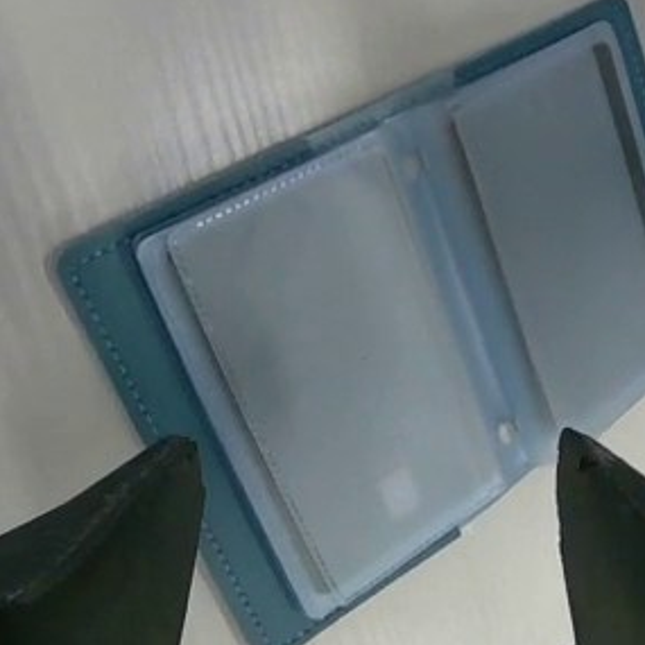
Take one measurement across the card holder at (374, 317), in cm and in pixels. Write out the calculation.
Physical size ≈ 9.7 cm
Opposite edges: (334, 125), (513, 483)
Size in pixels = √((513 − 334)² + (483 − 125)²) = 400 px
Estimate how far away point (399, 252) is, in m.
0.196
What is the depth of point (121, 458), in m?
0.179
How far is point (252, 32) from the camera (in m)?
0.180
